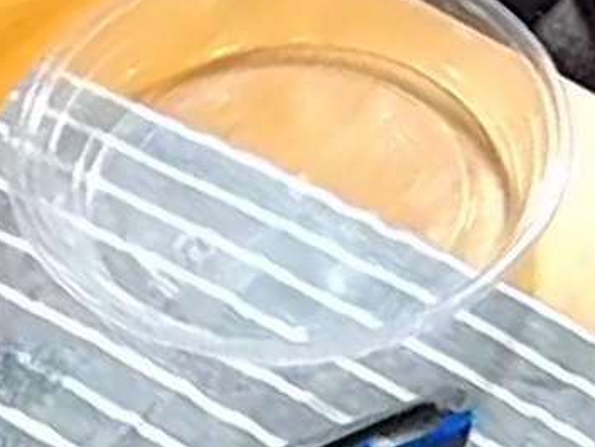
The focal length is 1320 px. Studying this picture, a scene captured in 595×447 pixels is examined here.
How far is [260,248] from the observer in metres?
0.511

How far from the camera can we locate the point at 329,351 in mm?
481

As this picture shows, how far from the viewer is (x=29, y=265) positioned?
51.4 cm

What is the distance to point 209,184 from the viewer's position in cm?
53.1

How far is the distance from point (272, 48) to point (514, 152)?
121mm

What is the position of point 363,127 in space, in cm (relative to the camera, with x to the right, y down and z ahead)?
(2.8, -4.1, 55.7)

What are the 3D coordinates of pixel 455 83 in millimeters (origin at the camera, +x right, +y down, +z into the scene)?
(67, -59, 552)

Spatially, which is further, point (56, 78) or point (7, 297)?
point (56, 78)

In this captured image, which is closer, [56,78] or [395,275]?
[395,275]

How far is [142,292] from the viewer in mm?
504

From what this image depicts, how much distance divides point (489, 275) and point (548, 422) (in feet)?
0.213

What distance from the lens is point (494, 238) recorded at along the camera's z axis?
505mm

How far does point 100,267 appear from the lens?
1.679 feet

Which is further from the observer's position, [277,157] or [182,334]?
[277,157]

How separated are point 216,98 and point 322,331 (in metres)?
0.131

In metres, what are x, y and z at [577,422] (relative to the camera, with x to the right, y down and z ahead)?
(0.097, 0.070, 0.453)

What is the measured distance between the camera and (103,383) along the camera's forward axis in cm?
48.2

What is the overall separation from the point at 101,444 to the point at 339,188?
0.493ft

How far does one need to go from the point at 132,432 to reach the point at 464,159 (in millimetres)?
173

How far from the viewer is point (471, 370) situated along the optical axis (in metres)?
0.473

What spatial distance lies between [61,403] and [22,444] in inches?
0.76
